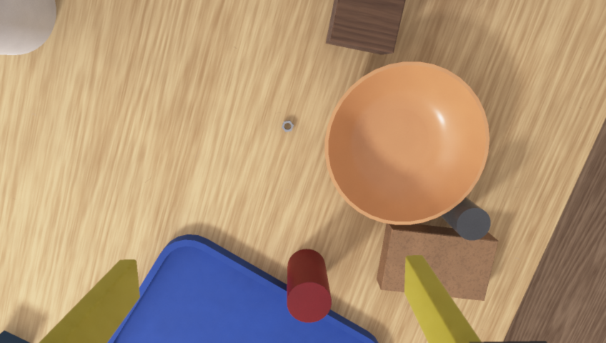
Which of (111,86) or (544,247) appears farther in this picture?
(544,247)

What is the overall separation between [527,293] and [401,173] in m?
1.137

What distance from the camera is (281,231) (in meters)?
0.443

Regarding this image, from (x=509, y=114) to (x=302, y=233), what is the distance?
22.4 cm

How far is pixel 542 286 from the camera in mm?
1343

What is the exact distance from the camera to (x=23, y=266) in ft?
1.458

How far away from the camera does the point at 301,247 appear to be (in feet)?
1.469

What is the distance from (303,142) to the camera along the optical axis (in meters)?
0.424

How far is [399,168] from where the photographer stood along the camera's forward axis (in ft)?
1.405

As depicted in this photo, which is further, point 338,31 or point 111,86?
point 111,86

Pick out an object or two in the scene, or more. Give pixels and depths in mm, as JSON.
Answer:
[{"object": "nut", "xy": [287, 121], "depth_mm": 414}, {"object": "box", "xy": [442, 254], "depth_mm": 427}, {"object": "block", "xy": [366, 24], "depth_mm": 353}, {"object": "cylinder", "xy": [308, 286], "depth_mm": 380}, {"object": "bowl", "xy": [406, 143], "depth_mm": 423}]

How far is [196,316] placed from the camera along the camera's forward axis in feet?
1.503

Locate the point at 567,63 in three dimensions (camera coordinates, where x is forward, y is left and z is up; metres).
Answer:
(0.414, -0.240, 0.098)

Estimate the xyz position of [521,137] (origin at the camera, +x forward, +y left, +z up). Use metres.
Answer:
(0.429, -0.205, 0.032)

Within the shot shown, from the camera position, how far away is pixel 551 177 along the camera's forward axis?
0.438 meters

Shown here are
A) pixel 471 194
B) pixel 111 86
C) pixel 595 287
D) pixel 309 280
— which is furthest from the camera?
pixel 595 287

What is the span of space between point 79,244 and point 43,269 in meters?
0.046

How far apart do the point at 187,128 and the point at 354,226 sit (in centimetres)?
18.3
